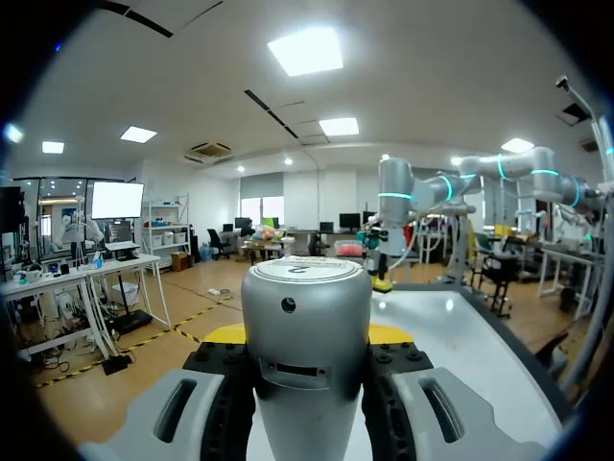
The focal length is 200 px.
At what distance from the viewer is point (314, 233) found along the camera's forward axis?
14.501 ft

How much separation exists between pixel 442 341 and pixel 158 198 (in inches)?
202.84

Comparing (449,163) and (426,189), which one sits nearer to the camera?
(426,189)

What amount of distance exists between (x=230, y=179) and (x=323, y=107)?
409.7 centimetres

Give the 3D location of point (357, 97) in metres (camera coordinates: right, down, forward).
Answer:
(0.592, -1.817, 2.138)

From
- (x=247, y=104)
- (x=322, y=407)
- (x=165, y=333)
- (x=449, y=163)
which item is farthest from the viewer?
(x=449, y=163)

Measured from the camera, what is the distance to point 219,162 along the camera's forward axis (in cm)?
442.5

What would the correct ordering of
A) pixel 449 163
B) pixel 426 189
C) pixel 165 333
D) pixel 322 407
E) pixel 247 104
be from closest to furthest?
1. pixel 322 407
2. pixel 426 189
3. pixel 165 333
4. pixel 247 104
5. pixel 449 163

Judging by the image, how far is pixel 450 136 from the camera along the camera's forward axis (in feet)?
9.070

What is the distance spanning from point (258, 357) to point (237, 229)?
6.043 meters

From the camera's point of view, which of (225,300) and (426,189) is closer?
(426,189)

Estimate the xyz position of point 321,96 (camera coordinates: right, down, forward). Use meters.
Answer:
(0.130, -1.807, 2.153)

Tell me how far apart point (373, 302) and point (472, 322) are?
1.126 feet

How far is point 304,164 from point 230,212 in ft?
8.570

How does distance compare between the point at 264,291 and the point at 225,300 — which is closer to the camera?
the point at 264,291

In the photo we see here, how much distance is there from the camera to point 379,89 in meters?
1.901

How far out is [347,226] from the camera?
4539mm

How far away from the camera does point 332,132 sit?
3213mm

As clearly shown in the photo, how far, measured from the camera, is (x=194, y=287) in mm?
2786

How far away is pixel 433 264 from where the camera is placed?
3.895 m

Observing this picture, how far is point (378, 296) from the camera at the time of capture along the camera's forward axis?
689 mm

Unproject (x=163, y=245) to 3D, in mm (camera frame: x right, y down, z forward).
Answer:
(-3139, 167, 3478)

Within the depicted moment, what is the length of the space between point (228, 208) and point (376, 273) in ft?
18.848
